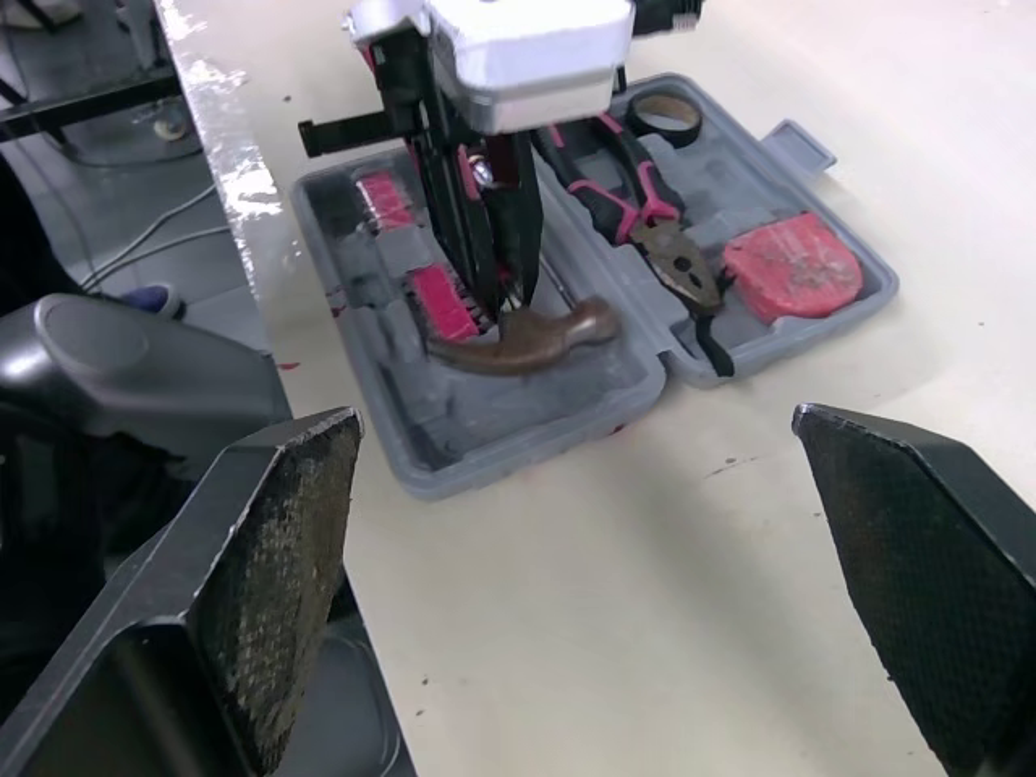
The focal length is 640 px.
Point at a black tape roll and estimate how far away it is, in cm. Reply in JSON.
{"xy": [667, 114], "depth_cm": 35.6}
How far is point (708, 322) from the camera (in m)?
0.283
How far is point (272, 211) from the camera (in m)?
0.348
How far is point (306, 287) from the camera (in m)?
0.316
